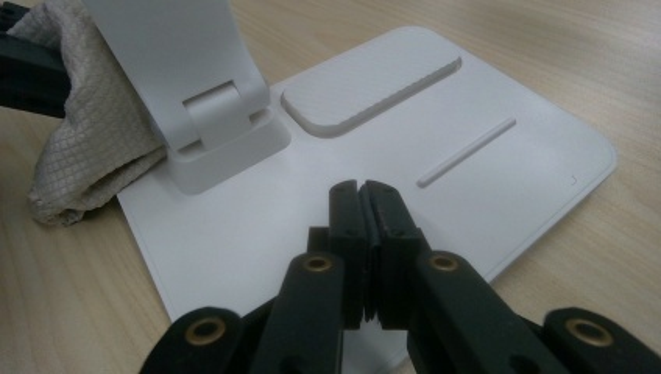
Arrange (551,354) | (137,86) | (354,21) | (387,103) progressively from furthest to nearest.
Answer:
(354,21)
(387,103)
(137,86)
(551,354)

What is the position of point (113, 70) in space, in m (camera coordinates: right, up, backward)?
(-0.070, 0.038, -0.109)

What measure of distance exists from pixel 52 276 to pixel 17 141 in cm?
9.0

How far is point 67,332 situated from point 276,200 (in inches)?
3.24

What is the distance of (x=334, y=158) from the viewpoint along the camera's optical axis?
132mm

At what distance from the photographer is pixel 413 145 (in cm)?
13.4

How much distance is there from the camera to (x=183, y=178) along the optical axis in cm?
12.0

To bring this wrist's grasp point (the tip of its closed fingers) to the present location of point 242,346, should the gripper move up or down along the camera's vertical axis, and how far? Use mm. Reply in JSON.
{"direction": "down", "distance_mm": 19}

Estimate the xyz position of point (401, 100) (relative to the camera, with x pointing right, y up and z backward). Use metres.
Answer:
(0.031, 0.038, -0.149)

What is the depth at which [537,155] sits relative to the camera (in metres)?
0.130

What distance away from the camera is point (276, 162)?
131mm

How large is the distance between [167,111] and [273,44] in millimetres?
130

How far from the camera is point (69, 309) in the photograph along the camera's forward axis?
0.117 metres

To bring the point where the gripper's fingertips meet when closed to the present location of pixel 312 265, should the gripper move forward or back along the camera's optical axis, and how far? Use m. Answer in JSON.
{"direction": "back", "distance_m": 0.044}

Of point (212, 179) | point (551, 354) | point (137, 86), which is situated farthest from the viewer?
point (212, 179)

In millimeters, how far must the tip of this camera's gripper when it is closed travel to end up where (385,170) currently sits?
23

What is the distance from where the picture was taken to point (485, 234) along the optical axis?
0.112 m

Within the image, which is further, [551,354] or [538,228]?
[538,228]

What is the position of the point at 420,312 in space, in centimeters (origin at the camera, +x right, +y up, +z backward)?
(1.8, -2.5, -6.8)

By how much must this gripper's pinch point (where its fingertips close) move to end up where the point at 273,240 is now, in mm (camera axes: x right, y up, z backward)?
(-27, -11, 0)

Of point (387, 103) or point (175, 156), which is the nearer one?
point (175, 156)

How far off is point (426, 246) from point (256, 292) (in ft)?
0.182

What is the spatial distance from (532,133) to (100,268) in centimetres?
17.7

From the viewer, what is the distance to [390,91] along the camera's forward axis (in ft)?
0.482

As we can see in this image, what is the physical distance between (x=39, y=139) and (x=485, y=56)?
0.805 ft

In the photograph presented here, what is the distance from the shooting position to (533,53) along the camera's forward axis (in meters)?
0.198

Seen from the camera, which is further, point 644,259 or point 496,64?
point 496,64
